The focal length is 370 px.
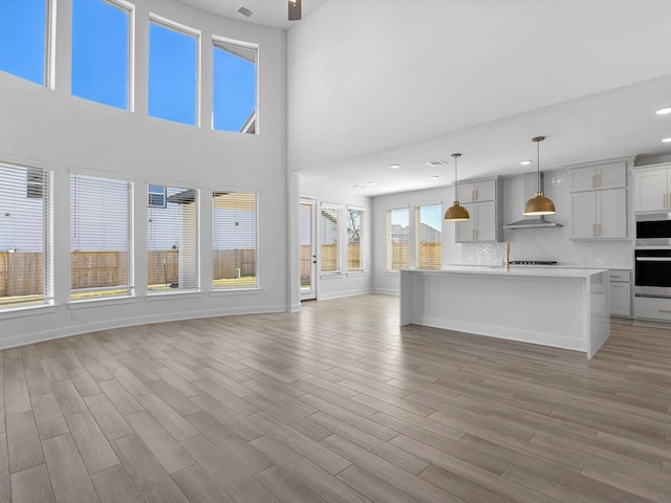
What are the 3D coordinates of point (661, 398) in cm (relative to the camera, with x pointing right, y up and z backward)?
(253, -115, -289)

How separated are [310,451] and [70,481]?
4.07 feet

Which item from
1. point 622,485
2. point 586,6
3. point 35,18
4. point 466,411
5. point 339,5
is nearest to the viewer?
point 622,485

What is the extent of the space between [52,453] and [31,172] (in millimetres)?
4256

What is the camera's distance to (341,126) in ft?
20.2

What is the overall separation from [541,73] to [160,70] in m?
5.90

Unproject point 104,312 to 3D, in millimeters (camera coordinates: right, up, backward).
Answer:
(-3521, -934, -5660)

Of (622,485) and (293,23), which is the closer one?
(622,485)

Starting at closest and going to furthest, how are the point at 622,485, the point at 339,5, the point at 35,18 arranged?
the point at 622,485 → the point at 35,18 → the point at 339,5

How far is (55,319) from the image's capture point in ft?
16.8

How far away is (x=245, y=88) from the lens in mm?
7309

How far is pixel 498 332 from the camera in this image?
4.90 metres

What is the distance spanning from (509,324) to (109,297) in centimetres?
582

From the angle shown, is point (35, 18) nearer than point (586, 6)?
No

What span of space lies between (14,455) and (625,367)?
16.4 ft

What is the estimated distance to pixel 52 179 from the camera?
511cm

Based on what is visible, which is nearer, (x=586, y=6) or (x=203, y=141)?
(x=586, y=6)

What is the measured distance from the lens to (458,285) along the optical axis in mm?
5309

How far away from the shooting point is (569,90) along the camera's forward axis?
12.4 feet

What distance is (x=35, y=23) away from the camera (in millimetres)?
5051

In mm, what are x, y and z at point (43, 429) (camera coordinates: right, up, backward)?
(-1940, -1181, -2469)

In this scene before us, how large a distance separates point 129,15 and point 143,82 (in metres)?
1.08

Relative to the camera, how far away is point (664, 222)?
5645 mm
